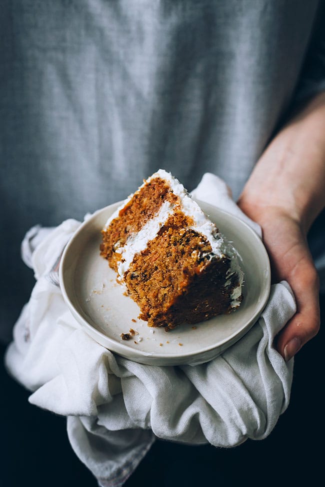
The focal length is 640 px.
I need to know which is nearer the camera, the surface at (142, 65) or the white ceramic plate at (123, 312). The white ceramic plate at (123, 312), by the look of it.
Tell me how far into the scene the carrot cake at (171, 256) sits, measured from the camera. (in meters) Around 0.532 meters.
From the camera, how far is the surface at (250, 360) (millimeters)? Somewhere near 539 millimeters.
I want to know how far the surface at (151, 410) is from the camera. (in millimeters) Approximately 519 millimeters.
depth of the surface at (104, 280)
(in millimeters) Roughly 575 millimeters from the viewpoint.
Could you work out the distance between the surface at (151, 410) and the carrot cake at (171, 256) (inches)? approx 4.9 inches
